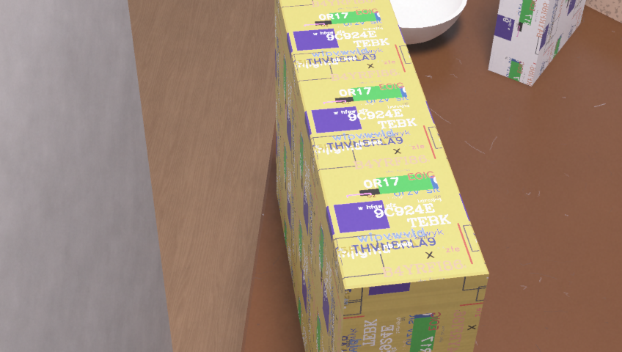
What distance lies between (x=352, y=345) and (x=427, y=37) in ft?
1.224

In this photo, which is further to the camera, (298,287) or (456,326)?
(298,287)

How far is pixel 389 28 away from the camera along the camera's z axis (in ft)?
1.642

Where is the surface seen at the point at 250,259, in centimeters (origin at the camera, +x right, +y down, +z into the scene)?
(-10.3, 14.2, 174.6)

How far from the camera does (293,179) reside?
0.530m

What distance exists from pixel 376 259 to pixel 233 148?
1.567 meters

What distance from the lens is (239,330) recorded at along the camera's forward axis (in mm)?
1637

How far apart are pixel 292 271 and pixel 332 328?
0.159 metres

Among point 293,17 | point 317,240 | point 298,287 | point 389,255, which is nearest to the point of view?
point 389,255

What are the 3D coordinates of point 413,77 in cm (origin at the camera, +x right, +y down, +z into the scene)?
(4.7, -4.6, 47.3)

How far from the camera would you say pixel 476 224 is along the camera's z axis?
2.057 ft

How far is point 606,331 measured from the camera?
569mm

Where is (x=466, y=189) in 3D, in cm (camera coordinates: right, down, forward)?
(9.9, 0.9, 64.9)

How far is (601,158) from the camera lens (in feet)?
2.203

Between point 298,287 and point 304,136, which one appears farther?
point 298,287

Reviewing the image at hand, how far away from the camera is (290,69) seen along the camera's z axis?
1.624ft

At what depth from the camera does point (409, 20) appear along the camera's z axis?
30.47 inches

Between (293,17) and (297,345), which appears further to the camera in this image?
(297,345)

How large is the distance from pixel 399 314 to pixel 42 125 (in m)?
0.510

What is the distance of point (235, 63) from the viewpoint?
213.8 cm

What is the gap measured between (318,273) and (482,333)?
0.484 feet

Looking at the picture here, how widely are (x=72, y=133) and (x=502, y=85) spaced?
40.2cm

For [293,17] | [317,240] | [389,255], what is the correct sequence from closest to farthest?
[389,255] → [317,240] → [293,17]
